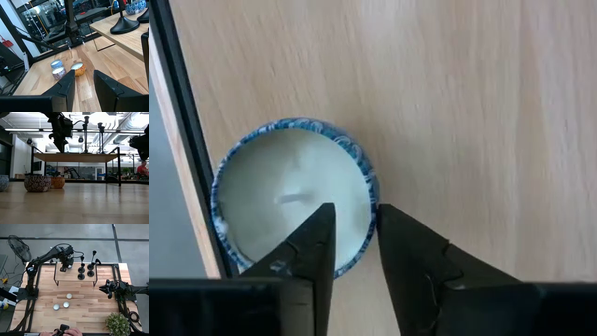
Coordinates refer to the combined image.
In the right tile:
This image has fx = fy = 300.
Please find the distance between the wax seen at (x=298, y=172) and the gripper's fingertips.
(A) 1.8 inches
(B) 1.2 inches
(B)
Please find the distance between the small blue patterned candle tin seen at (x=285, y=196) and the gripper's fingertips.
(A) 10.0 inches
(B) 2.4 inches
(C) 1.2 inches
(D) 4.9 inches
(C)
